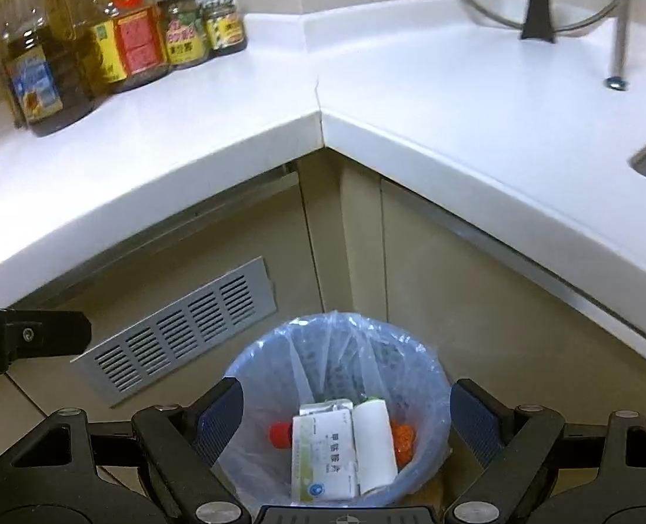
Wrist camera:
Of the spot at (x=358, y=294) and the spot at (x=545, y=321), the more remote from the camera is the spot at (x=358, y=294).
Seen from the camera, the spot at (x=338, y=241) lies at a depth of 508 millimetres.
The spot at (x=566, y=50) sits 522 millimetres from the camera.
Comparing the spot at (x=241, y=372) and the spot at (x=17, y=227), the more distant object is the spot at (x=241, y=372).
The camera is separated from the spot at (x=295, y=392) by 531 millimetres.
